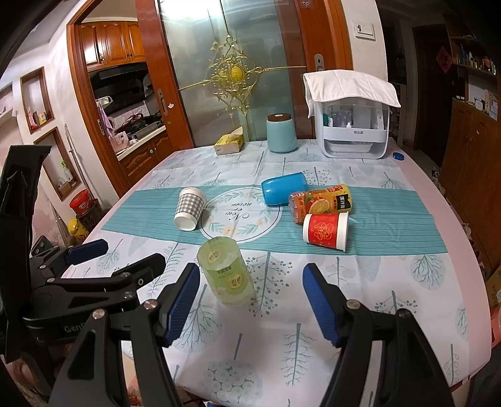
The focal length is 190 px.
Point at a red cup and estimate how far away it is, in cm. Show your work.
Location: (324, 229)
Endpoints: (324, 246), (326, 213)
Size in pixels = sqrt((326 - 324)^2 + (246 - 213)^2) = 33 px
Physical size: about 5.6 cm
Depth = focal length * physical size / size in pixels = 190 * 5.6 / 33 = 32.2 cm
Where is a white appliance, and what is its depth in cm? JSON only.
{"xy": [350, 103], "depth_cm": 45.8}
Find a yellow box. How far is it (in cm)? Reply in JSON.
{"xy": [230, 143], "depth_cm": 72.0}
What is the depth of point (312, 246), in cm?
34.4
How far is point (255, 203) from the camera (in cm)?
46.9
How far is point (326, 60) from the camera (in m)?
0.526
